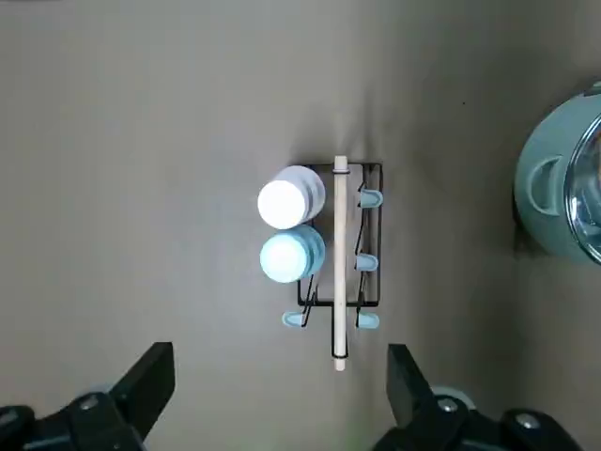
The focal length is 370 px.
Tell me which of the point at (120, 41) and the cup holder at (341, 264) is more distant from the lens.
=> The point at (120, 41).
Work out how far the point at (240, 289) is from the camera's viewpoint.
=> 61.0 cm.
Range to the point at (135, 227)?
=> 60.1 cm.
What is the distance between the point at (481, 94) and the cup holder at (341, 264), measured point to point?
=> 34.3 cm.
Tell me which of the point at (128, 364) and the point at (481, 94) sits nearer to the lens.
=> The point at (481, 94).
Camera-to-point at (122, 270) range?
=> 61.6 cm.
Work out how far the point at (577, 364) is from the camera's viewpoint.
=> 59.3 cm.
